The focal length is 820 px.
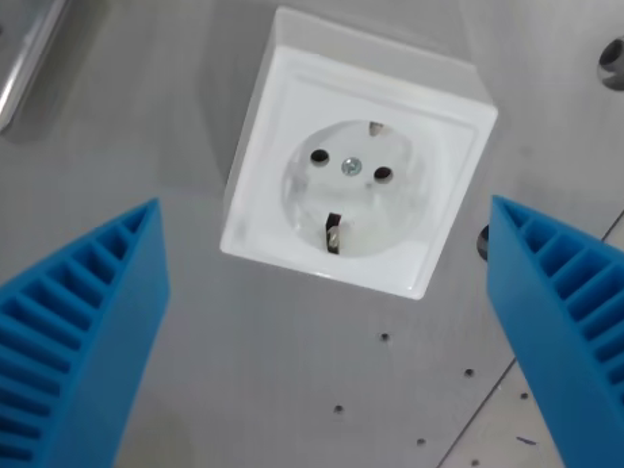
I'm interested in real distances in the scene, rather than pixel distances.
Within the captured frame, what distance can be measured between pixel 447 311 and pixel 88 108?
0.466 ft

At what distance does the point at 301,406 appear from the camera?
31.2cm

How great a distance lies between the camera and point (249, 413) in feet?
1.02

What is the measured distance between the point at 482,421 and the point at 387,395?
0.129 feet

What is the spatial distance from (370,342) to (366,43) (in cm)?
11.5

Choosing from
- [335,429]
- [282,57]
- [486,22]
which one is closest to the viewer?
[282,57]

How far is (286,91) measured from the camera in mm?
207

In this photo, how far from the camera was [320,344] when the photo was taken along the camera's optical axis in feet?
0.98

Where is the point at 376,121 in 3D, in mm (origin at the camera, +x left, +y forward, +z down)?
(-17, 209, -29)

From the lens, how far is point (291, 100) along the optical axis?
20.8 centimetres

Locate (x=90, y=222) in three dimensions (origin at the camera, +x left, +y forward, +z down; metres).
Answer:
(0.074, 0.275, -0.004)

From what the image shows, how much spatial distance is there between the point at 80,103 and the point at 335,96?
9.3 cm

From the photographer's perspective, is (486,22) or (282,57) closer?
(282,57)

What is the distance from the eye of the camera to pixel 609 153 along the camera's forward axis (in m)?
0.27

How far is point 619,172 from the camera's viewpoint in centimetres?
27.4

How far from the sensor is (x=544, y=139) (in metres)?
0.27

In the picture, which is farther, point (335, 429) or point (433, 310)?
point (335, 429)

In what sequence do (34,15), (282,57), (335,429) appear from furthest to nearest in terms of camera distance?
(335,429), (34,15), (282,57)

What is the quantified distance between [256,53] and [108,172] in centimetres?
6.3

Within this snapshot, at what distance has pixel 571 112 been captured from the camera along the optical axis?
10.38 inches

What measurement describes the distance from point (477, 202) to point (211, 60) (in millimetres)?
100

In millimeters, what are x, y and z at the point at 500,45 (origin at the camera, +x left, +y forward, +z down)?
(-58, 253, -59)

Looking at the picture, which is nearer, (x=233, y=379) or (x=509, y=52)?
(x=509, y=52)
